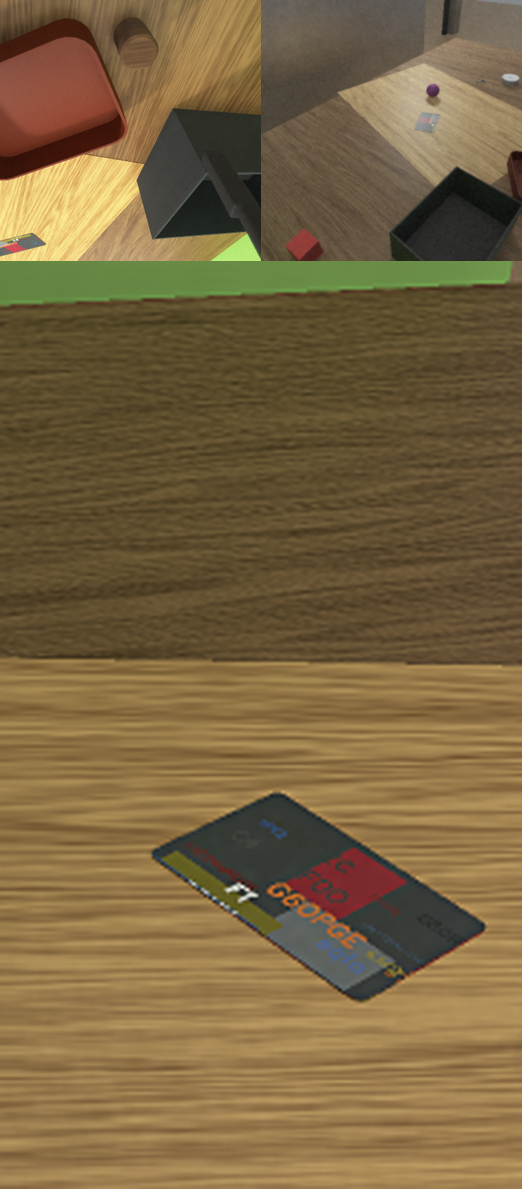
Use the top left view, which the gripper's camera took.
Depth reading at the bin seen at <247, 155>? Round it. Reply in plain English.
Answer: Close to 21 cm.
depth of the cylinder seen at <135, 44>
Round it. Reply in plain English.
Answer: The depth is 14 cm.
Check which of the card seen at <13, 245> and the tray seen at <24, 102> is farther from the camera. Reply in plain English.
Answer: The card.
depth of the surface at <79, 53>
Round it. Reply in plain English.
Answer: Close to 17 cm.
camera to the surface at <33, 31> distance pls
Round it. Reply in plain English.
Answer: Close to 15 cm.
